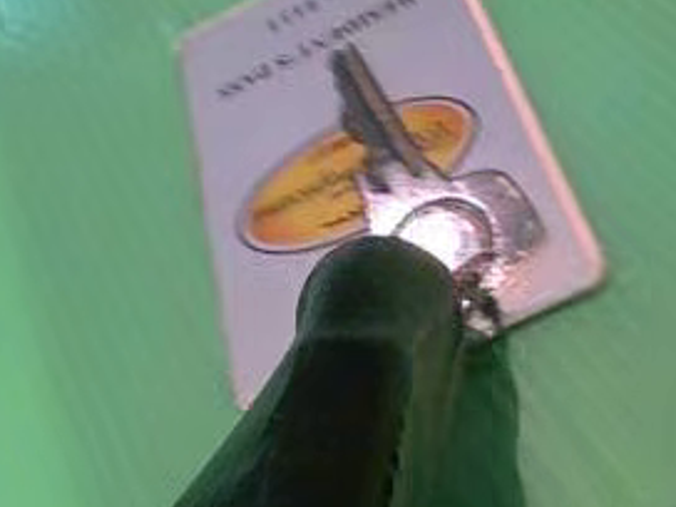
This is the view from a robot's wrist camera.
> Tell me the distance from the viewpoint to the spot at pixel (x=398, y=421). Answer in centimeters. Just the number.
7.4
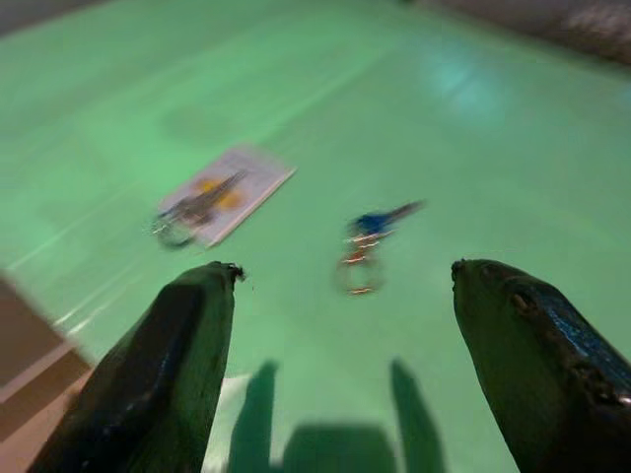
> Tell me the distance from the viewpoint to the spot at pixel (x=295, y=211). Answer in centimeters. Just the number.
24.4
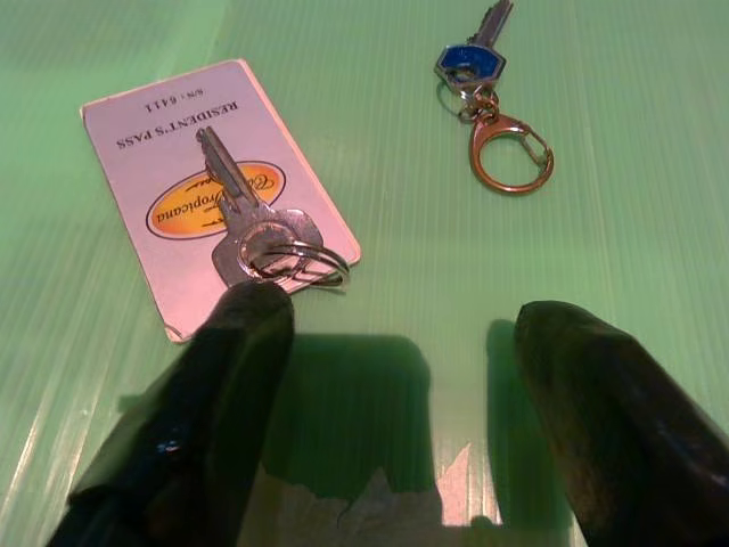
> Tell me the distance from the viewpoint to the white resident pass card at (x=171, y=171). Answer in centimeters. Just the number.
12.8
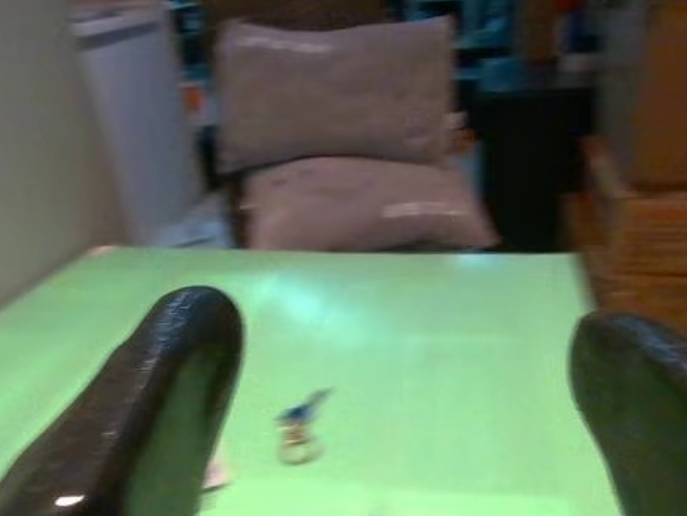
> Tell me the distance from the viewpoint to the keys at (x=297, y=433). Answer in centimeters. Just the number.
41.4
